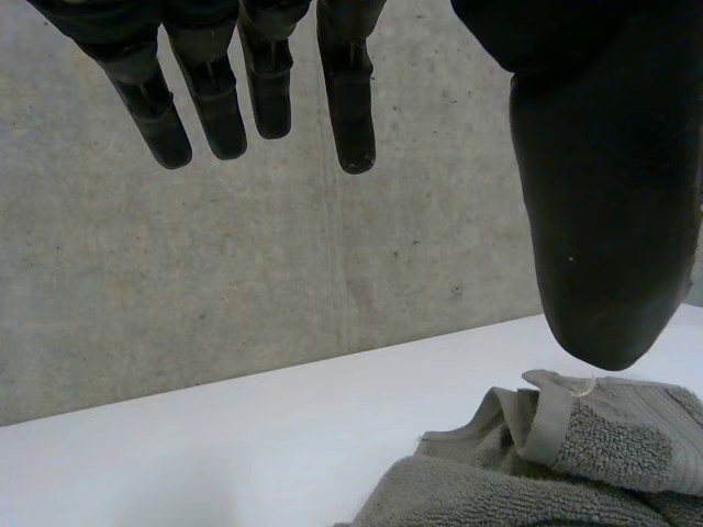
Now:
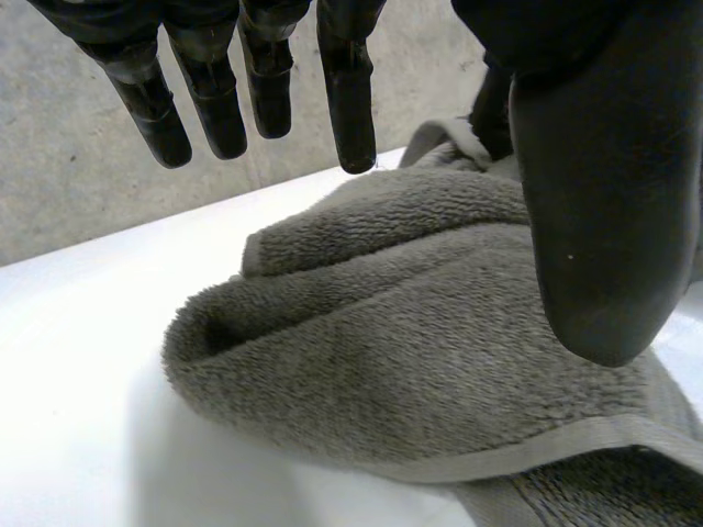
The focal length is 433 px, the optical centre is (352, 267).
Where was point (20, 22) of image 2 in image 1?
[193, 217]
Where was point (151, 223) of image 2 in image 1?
[250, 376]
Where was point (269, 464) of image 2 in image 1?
out of view
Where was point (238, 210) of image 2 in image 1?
[327, 377]
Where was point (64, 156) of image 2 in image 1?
[196, 315]
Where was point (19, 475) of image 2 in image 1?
out of view
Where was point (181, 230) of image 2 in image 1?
[276, 390]
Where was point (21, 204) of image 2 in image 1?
[154, 351]
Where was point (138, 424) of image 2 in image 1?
out of view
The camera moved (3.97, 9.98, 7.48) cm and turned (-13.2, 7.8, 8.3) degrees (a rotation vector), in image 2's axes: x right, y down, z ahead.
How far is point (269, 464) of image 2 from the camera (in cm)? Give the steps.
Match in image 1: out of view, so can't triangulate
Estimated depth ≈ 25.4 cm
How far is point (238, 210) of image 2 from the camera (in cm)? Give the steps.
Match in image 1: (327, 377)
Lens distortion: small
With the camera's turn undone = (327, 377) rotated by (13.2, -7.8, -8.3) degrees = (278, 283)
Shift in y = 283 - 210 = 73 px
Pixels from centre = 283 - 267 = 16 px
Depth = (focal length × move down - pixels from centre × move ahead) / shift = (433 × 9.98 - 16 × 7.48) / 73 = (4321.34 - 119.68) / 73 = 4201.66 / 73 = 57.6 cm
